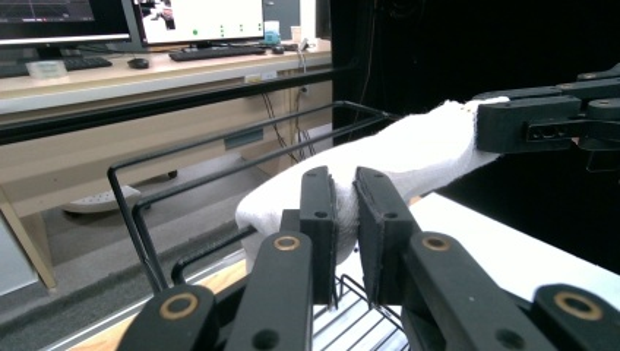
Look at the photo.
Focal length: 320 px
Question: Is the point at (100, 274) set back farther from the camera than the cloth seen at (417, 149)? Yes or no?
Answer: yes

Question: How much distance separates the camera from the point at (46, 323)? Measure in meters. Leave out the unit.
Answer: 1.1

Question: How far into the scene is the point at (151, 95), counting from the camera? Measure in meters. Leave out the unit.
Answer: 1.2

Question: Tell me how much more distant the point at (388, 107) is than the point at (553, 62). Measure in meters. Leave out the unit.
Answer: 0.5

Question: distance camera the point at (53, 48)
Measure in meters. Leave out the unit.
Answer: 1.3

Question: please estimate depth for the point at (72, 246)
Measure in meters. Leave out the unit.
Answer: 1.4

